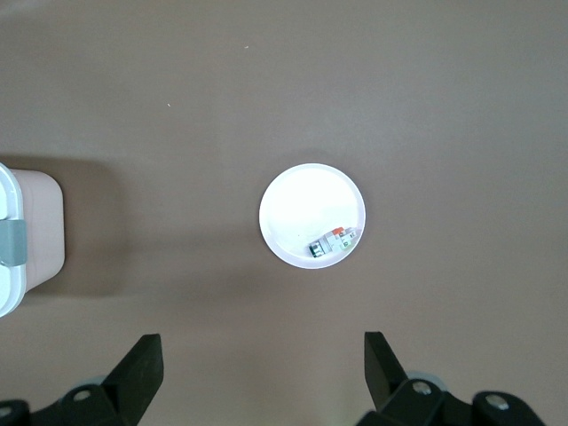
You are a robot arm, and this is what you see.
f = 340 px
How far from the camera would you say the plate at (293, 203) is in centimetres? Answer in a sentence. The plate at (293, 203) lies at roughly 61.1 centimetres from the camera.
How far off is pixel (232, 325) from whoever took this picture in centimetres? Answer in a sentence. The distance between the camera and pixel (232, 325) comes out to 64.4 centimetres.
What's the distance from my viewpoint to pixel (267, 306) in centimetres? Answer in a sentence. From where the picture was taken, pixel (267, 306) is about 63.9 centimetres away.
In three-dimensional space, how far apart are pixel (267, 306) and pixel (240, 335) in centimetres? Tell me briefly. Straight-line distance, pixel (267, 306) to pixel (240, 335): 7.7 centimetres.
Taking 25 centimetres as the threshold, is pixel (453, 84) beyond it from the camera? yep
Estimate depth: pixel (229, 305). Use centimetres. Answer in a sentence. Seen from the camera, pixel (229, 305) lies at a depth of 64.0 centimetres.
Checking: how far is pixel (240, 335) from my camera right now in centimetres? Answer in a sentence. The distance between the camera and pixel (240, 335) comes out to 64.6 centimetres.
